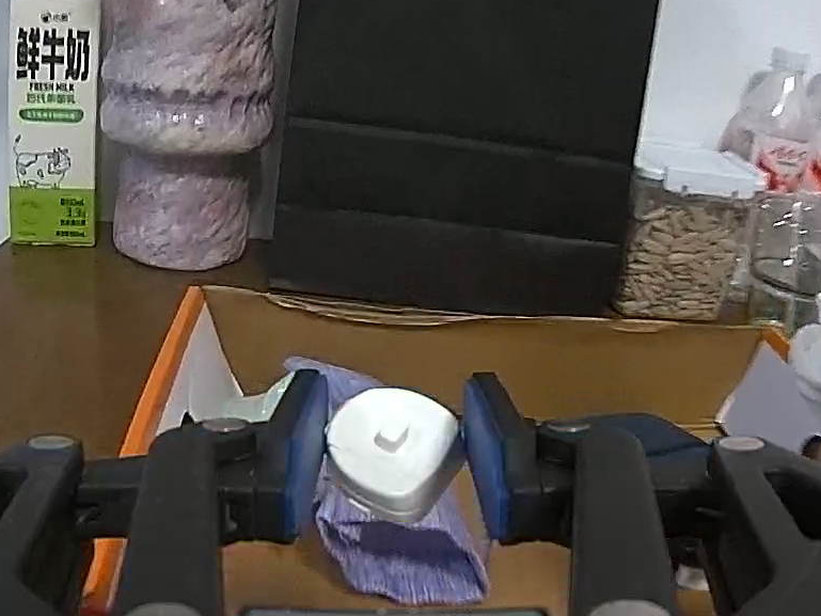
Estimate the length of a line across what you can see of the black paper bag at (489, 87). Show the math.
Actual size: about 25.2 cm
Edges: (293, 60), (641, 108)
Apparent size = sqrt((641 - 293)^2 + (108 - 60)^2) = 351 px
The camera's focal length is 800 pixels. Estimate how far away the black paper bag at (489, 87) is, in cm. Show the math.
Distance from the camera = focal length * actual size / apparent size = 800 * 25.2 / 351 = 57.4 cm
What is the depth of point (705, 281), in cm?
60.5
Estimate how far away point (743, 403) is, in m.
0.43
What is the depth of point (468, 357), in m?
0.43
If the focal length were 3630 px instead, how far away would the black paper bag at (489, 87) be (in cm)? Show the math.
Distance from the camera = focal length * actual size / apparent size = 3630 * 25.2 / 351 = 260.6 cm
